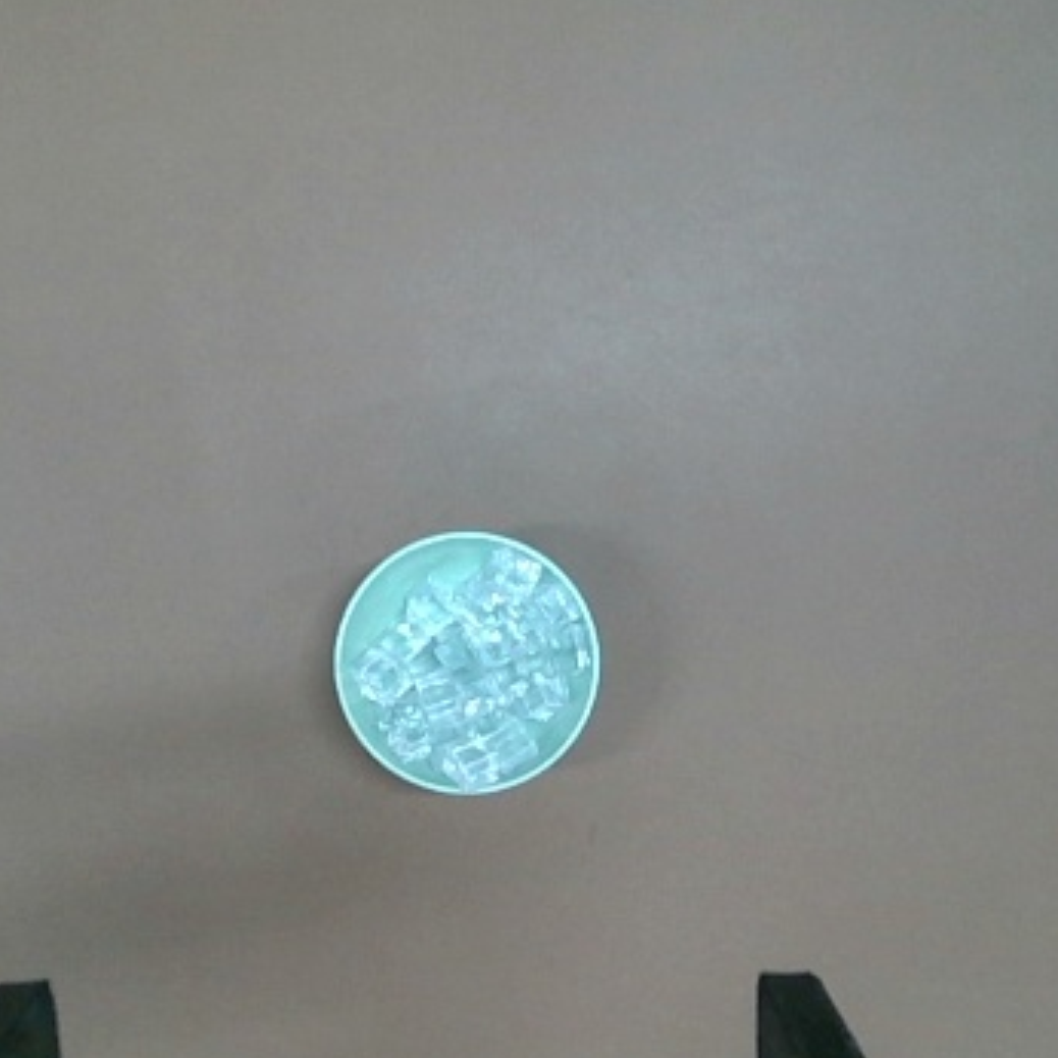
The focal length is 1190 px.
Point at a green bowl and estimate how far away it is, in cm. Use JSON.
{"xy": [395, 579], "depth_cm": 60.4}
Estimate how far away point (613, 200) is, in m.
0.628
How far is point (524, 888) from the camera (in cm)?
65.9
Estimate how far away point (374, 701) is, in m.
0.607
